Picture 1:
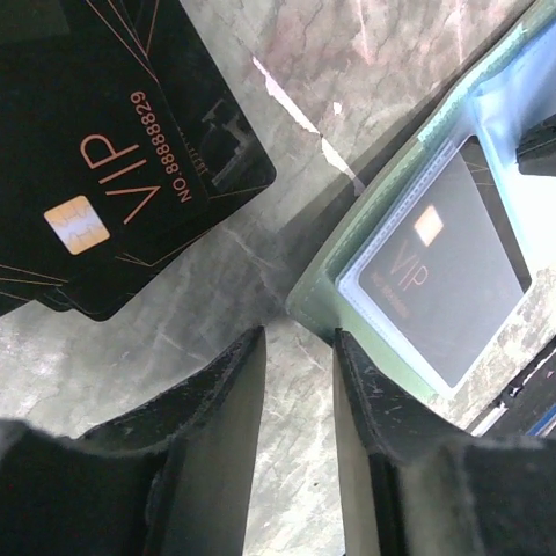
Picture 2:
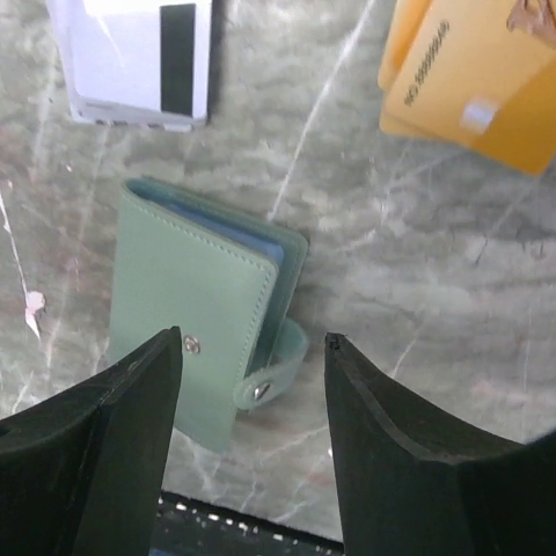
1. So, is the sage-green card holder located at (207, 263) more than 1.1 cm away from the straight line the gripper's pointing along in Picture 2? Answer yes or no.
Yes.
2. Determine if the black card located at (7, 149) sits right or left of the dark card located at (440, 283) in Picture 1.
left
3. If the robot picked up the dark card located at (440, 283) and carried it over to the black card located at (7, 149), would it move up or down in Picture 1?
up
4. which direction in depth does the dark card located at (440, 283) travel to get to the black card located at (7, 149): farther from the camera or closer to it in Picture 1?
closer
